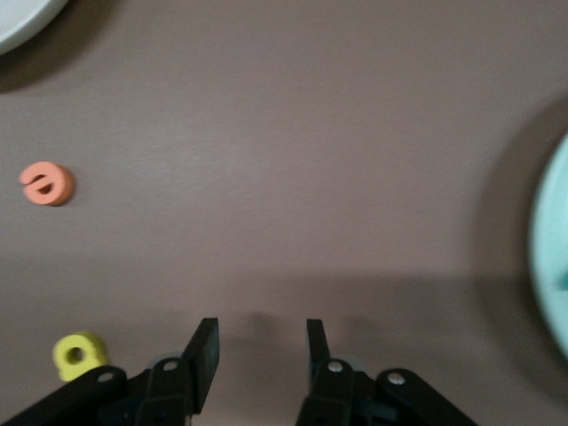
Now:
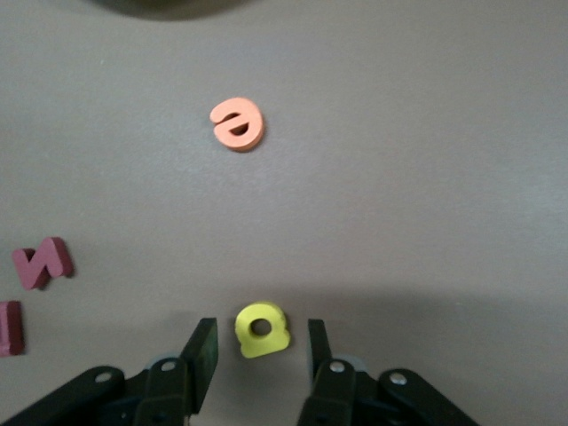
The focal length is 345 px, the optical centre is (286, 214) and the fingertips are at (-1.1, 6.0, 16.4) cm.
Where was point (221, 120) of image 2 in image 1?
[29, 181]
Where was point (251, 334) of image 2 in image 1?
[66, 362]
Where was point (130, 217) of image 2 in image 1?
out of view
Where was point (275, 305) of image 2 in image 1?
[90, 334]
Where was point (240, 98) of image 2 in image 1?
[43, 163]
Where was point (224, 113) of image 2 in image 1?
[31, 175]
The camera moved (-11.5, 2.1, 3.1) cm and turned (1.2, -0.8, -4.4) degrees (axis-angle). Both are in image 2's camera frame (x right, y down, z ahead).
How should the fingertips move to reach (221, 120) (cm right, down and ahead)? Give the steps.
Match in image 1: (29, 181)
Lens distortion: small
Corrected for the turn = (29, 181) rotated by (-1.2, 0.8, 4.4) degrees = (40, 169)
Parallax in x = 40 - 221 = -181 px
Pixels from centre = 40 - 286 = -246 px
Depth = (focal length * move right - pixels from centre * move ahead) / parallax = (345 * (-11.5) - (-246) * 3.1) / (-181) = (-3967.5 - (-762.6)) / (-181) = -3204.9 / (-181) = 17.7 cm
Right of the camera = (x - centre x) * depth / focal length = (221 - 286) * 17.7 / 345 = -3.3 cm
Down from the camera = (y - centre y) * depth / focal length = (120 - 214) * 17.7 / 345 = -4.8 cm
From the fingertips = (right, down, depth) - fingertips = (-3.3, -4.8, 17.7) - (-1.1, 6.0, 16.4) = (-2.2, -10.8, 1.3) cm
Would the fingertips close on that exact spot? no
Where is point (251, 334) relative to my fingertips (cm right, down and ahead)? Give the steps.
Match in image 1: (66, 362)
Lens distortion: small
Corrected for the turn = (66, 362) rotated by (-1.2, 0.8, 4.4) degrees = (60, 352)
Parallax in x = 60 - 251 = -191 px
Pixels from centre = 60 - 286 = -226 px
Depth = (focal length * move right - pixels from centre * move ahead) / parallax = (345 * (-11.5) - (-226) * 3.1) / (-191) = (-3967.5 - (-700.6)) / (-191) = -3266.9 / (-191) = 17.1 cm
Right of the camera = (x - centre x) * depth / focal length = (251 - 286) * 17.1 / 345 = -1.7 cm
Down from the camera = (y - centre y) * depth / focal length = (334 - 214) * 17.1 / 345 = 5.9 cm
From the fingertips = (right, down, depth) - fingertips = (-1.7, 5.9, 17.1) - (-1.1, 6.0, 16.4) = (-0.6, -0.1, 0.7) cm
Would the fingertips close on that exact spot? maybe
